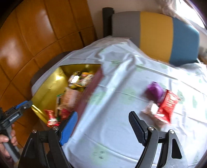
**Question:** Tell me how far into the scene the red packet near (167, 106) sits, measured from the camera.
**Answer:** Approximately 6.4 in.

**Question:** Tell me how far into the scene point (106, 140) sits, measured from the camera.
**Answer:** Approximately 6.5 in.

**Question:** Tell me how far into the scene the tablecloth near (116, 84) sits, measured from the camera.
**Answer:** Approximately 11.2 in.

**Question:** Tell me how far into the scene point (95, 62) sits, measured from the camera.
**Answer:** Approximately 15.9 in.

